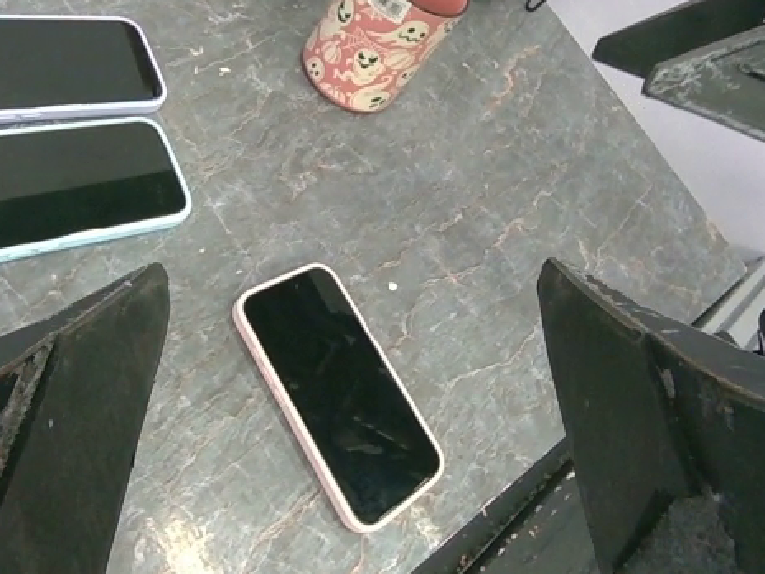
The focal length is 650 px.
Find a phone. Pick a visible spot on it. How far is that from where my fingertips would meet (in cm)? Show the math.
Where the fingertips would meet: at (353, 280), depth ≈ 14.9 cm
Phone: at (368, 442), depth ≈ 37.2 cm
Forward = object depth − fingertip depth = 37.2 − 14.9 = 22.3 cm
Right of the fingertips ≈ 0.6 cm
Down from the fingertips ≈ 12.1 cm
Distance = √(forward² + right² + down²) = √(22.3² + 0.6² + 12.1²) = 25.4 cm
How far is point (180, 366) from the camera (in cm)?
35.3
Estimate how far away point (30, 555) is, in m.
0.087
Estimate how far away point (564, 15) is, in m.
0.839
